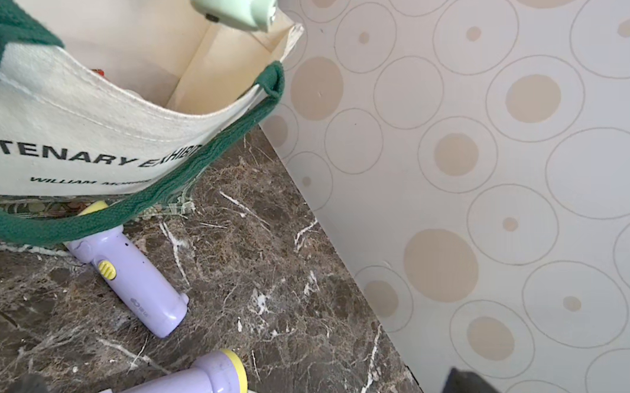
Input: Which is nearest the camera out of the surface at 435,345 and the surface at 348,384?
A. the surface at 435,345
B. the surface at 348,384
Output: B
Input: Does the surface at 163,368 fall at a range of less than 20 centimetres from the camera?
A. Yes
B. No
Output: B
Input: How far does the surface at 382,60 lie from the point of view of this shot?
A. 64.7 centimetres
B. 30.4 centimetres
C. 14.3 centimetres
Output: A
